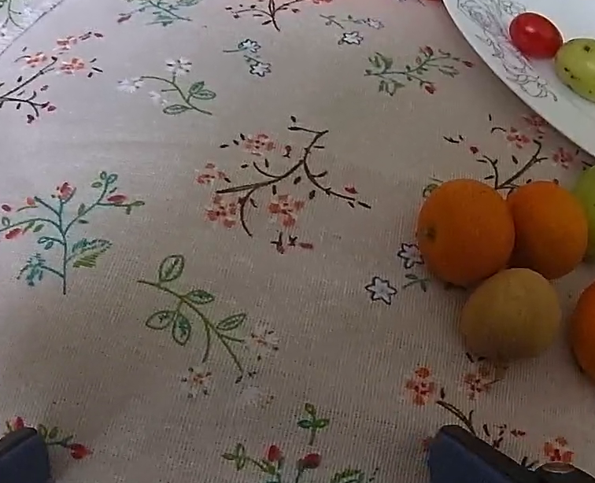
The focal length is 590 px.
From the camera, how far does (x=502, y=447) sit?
15.1 cm

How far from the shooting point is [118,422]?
0.147m

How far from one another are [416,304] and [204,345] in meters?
0.065

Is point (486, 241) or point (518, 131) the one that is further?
point (518, 131)

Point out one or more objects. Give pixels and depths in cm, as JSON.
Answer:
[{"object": "flowered tablecloth", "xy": [115, 159], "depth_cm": 19.8}]

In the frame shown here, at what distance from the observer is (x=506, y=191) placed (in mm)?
206

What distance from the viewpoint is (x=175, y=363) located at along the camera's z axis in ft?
0.522

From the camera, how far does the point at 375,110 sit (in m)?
0.221

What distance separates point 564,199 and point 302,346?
94mm

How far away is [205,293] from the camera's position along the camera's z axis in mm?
172

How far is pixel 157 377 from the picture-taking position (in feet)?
0.512

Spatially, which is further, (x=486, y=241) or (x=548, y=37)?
(x=548, y=37)

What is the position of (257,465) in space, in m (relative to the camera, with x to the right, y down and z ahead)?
(-0.010, 0.058, 0.145)

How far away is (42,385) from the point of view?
15.1 centimetres

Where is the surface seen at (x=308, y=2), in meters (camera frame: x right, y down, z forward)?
(0.007, -0.113, 0.263)

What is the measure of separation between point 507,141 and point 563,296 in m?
0.069

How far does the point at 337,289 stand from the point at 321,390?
0.108ft
